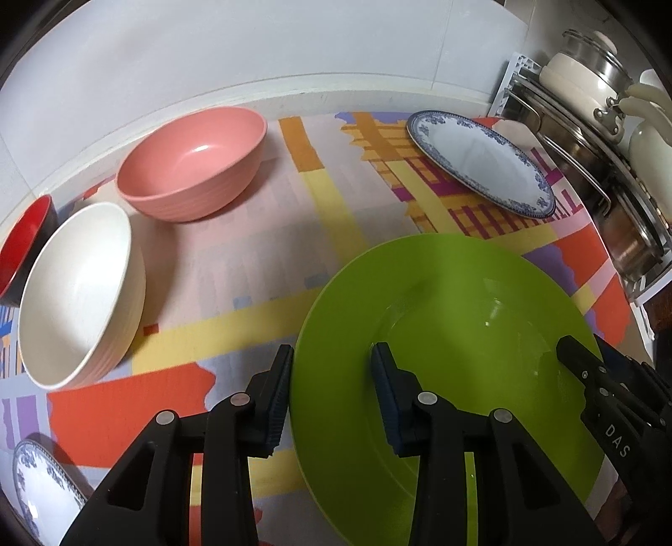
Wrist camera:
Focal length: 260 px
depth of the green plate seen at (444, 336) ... 139 mm
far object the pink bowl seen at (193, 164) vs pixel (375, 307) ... the pink bowl seen at (193, 164)
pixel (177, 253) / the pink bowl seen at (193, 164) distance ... 89 mm
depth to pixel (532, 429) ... 102 mm
